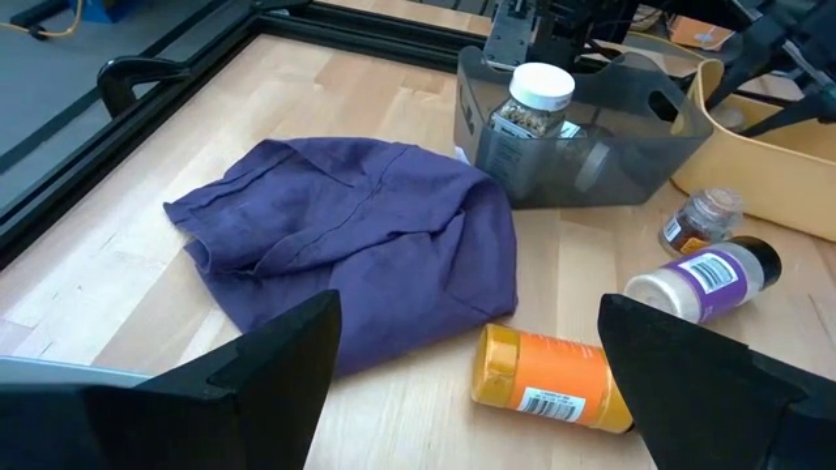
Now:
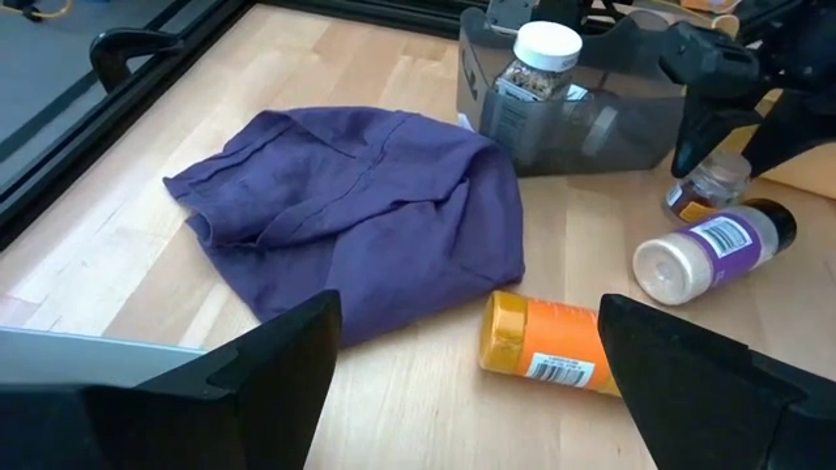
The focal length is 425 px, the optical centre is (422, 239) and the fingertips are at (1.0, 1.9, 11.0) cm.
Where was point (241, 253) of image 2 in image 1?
[238, 281]
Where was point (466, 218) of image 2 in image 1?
[462, 250]
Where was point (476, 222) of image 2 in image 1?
[471, 254]
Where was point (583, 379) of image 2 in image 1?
[574, 414]
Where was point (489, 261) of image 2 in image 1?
[483, 294]
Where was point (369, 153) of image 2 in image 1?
[367, 183]
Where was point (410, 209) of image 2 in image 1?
[407, 240]
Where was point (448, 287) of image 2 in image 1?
[442, 319]
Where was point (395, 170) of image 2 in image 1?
[392, 201]
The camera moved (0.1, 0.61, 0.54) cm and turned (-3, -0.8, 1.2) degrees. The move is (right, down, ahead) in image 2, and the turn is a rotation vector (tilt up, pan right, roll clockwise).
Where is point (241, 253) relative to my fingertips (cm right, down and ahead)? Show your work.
Match in image 1: (238, 281)
Lens distortion: small
With the camera's turn undone = (238, 281) rotated by (3, 0.8, -1.2) degrees = (246, 262)
Disparity in y = 262 - 253 = 9 px, too small to triangulate
Depth by eye ~ 29.0 cm
Right of the camera = (x - centre x) * depth / focal length = (241 - 422) * 29.0 / 425 = -12.4 cm
Down from the camera = (y - centre y) * depth / focal length = (253 - 239) * 29.0 / 425 = 1.0 cm
Offset = (right, down, depth) - fingertips = (-12.4, 1.0, 29.0) - (1.0, 1.9, 11.0) = (-13.4, -0.9, 18.0) cm
Between the fingers? no
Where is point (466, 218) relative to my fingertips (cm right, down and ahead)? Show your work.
Match in image 1: (462, 250)
Lens distortion: small
With the camera's turn undone = (462, 250) rotated by (3, 0.8, -1.2) degrees = (468, 227)
Disparity in y = 227 - 218 = 9 px, too small to triangulate
Depth by eye ~ 30.8 cm
Right of the camera = (x - centre x) * depth / focal length = (466 - 422) * 30.8 / 425 = 3.2 cm
Down from the camera = (y - centre y) * depth / focal length = (218 - 239) * 30.8 / 425 = -1.5 cm
Offset = (right, down, depth) - fingertips = (3.2, -1.5, 30.8) - (1.0, 1.9, 11.0) = (2.2, -3.4, 19.8) cm
Between the fingers? no
